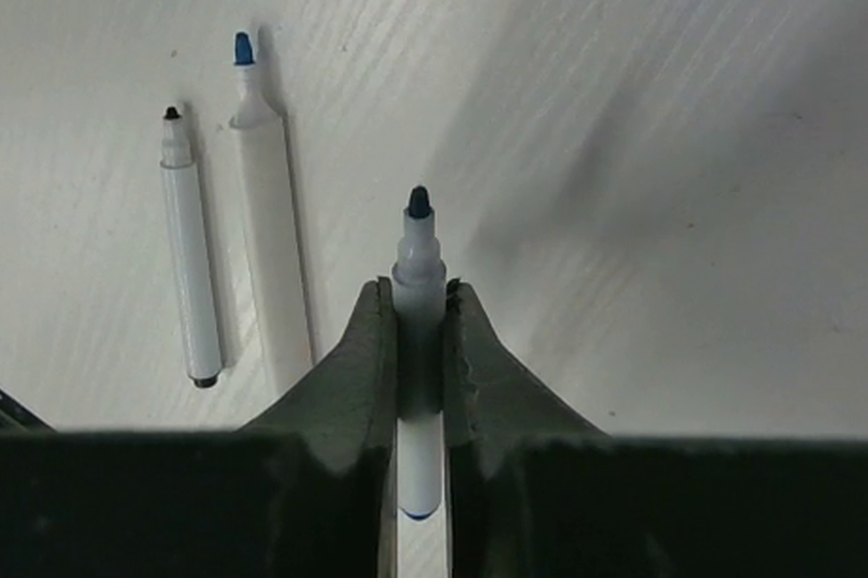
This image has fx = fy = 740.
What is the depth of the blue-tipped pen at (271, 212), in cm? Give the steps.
Actual span ≈ 1.3 cm
Opposite edges: (241, 216), (295, 209)
Span in pixels = √((295 − 241)² + (216 − 209)²) = 54 px
Depth = focal length × actual span / span in pixels = 740 × 1.3 / 54 = 17.8 cm
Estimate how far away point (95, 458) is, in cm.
3.4
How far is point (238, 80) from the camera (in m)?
0.163
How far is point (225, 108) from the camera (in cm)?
17.7
